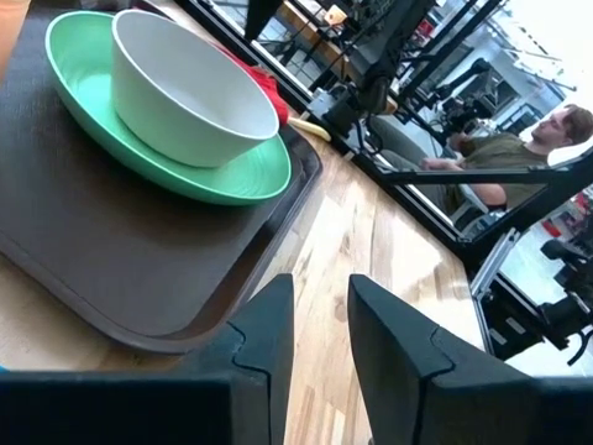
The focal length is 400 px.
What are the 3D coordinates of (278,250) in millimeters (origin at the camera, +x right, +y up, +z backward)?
(-18, -28, -408)

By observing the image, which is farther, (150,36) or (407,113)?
(407,113)

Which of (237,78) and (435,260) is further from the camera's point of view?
(435,260)

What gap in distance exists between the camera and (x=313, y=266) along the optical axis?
43.1cm

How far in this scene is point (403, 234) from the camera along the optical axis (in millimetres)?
692

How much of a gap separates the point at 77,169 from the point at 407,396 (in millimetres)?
301

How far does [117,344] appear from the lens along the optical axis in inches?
8.35

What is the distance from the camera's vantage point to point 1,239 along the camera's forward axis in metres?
0.211

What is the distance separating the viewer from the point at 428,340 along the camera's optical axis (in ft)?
0.229

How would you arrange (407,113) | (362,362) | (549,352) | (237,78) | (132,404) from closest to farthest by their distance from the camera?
(132,404) → (362,362) → (237,78) → (549,352) → (407,113)

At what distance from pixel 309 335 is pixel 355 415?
0.242 ft

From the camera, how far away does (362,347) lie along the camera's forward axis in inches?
3.72

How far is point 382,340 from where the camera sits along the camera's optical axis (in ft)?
0.263

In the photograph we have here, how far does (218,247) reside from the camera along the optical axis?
34.2 centimetres

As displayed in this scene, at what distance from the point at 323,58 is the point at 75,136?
162.7cm

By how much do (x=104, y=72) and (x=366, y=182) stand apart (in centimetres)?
48.5

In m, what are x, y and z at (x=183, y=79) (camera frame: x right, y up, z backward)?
(-0.124, 0.156, -0.435)

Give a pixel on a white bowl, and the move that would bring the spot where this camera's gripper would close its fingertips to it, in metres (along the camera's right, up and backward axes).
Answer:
(188,90), offset (-0.128, 0.166, -0.332)
